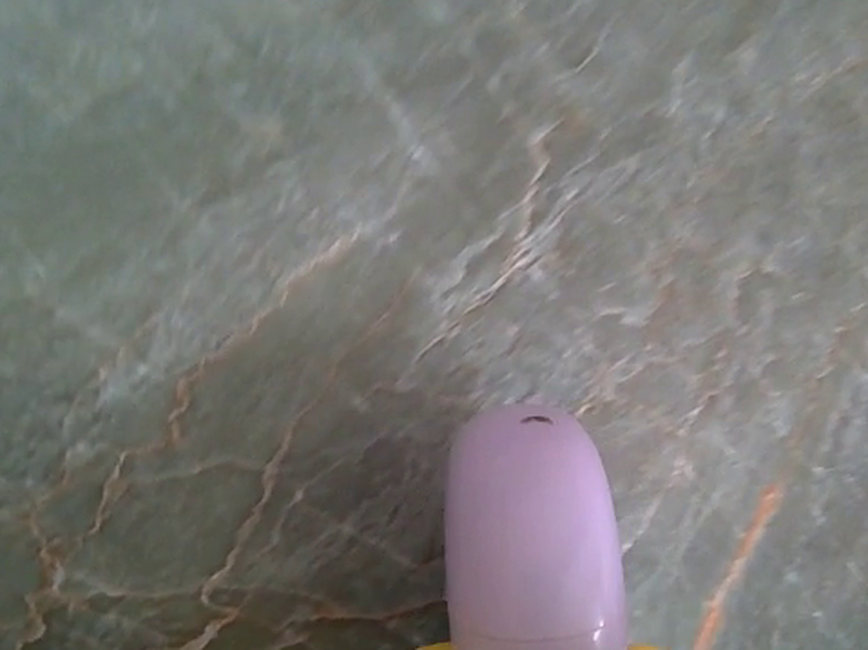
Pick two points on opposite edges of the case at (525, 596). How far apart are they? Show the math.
Physical size ≈ 1.9 cm
Endpoints: (448, 601), (624, 591)
Size in pixels = sqrt((624 - 448)^2 + (601 - 591)^2) = 176 px
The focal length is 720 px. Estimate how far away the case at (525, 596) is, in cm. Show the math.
Distance = focal length * physical size / size in pixels = 720 * 1.9 / 176 = 7.8 cm
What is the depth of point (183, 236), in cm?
9.5
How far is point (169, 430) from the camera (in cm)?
9.4
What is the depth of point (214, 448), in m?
0.097
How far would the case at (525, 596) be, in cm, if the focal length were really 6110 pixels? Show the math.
Distance = focal length * physical size / size in pixels = 6110 * 1.9 / 176 = 66.0 cm
